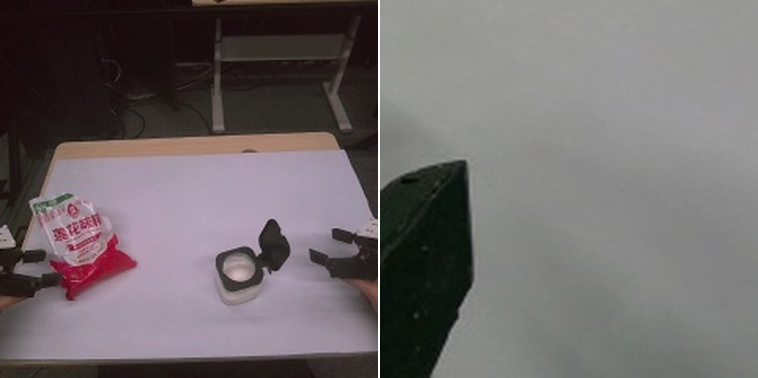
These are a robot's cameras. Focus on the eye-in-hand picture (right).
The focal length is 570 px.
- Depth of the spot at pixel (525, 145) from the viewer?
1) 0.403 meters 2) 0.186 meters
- 2) 0.186 meters
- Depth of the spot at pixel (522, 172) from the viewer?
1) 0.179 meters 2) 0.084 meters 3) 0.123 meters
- 1) 0.179 meters
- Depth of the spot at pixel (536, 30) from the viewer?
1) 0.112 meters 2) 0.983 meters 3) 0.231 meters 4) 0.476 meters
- 3) 0.231 meters
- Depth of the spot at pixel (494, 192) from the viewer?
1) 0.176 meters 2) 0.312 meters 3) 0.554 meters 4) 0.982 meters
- 1) 0.176 meters
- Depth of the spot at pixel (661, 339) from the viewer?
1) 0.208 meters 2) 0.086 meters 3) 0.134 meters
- 3) 0.134 meters
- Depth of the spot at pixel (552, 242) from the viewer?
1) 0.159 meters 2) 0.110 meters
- 1) 0.159 meters
